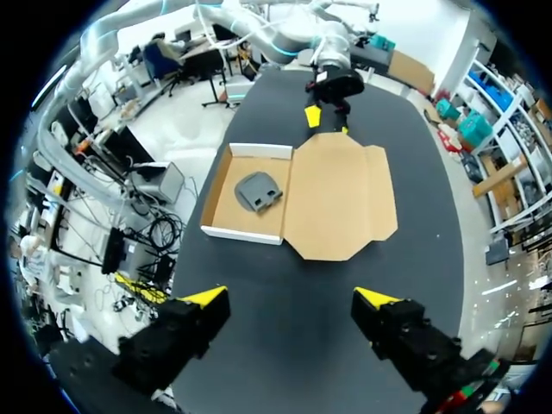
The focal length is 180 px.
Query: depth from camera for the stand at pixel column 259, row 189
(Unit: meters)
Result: 0.342
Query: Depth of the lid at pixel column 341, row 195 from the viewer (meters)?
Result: 0.291
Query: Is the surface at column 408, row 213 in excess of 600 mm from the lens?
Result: no
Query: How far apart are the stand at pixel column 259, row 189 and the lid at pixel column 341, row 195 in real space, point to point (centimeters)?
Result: 15.5
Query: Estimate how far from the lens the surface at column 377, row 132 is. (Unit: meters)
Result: 0.446
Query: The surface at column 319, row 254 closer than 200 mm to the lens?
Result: no
